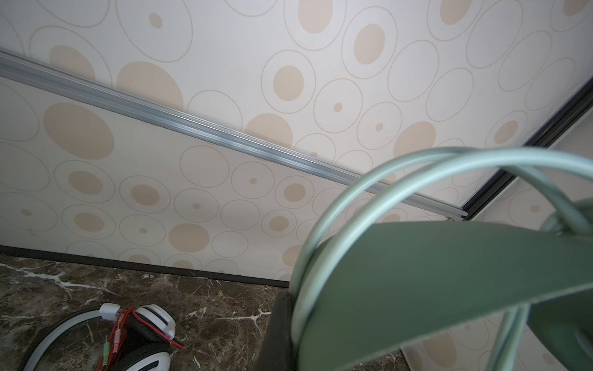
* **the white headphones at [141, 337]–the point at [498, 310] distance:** 21.1 in
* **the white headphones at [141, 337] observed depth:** 15.4 in
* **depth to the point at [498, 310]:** 1.9 in
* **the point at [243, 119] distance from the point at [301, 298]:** 15.6 in
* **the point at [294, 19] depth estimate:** 13.4 in
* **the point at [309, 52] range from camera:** 14.5 in
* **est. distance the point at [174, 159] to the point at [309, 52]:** 13.3 in
